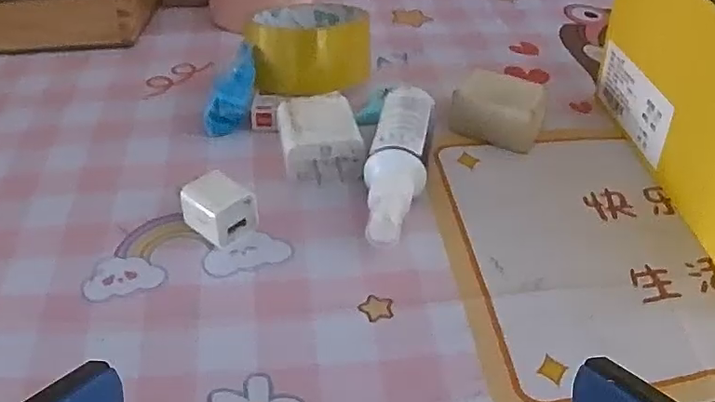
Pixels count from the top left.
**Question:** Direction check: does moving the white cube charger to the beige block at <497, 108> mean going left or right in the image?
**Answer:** right

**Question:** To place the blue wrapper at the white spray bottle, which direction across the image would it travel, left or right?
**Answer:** right

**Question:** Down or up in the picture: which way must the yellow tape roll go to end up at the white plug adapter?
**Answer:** down

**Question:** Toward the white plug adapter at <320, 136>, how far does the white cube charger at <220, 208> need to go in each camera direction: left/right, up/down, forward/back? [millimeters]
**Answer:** right by 48 millimeters, up by 40 millimeters, forward by 49 millimeters

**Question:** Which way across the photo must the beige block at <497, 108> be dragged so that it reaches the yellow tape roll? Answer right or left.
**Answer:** left

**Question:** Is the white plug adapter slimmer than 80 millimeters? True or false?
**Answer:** true

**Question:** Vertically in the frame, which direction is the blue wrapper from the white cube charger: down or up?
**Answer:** up

